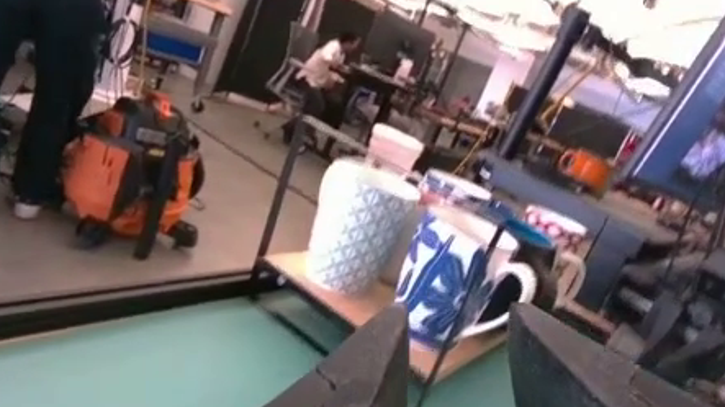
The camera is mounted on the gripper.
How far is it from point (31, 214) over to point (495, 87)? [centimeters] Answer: 301.2
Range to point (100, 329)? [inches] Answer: 15.4
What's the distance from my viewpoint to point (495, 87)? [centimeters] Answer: 393.0
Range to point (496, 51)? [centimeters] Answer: 388.3
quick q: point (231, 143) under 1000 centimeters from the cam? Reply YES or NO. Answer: YES
